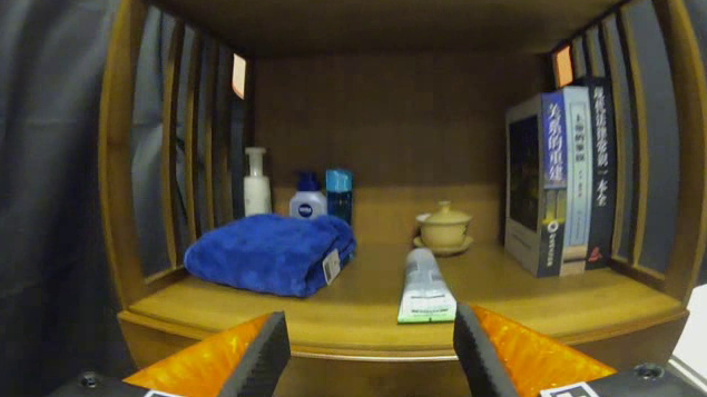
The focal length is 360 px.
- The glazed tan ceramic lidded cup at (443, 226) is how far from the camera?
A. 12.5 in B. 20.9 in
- B
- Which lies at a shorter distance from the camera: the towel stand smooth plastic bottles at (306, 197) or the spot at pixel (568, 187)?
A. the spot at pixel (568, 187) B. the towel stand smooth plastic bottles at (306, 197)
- A
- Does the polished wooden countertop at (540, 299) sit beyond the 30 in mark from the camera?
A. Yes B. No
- B
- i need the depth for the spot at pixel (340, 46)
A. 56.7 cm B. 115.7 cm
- A
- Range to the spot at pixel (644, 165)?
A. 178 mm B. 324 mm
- B
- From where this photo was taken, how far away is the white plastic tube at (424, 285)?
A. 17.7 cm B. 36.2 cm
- B
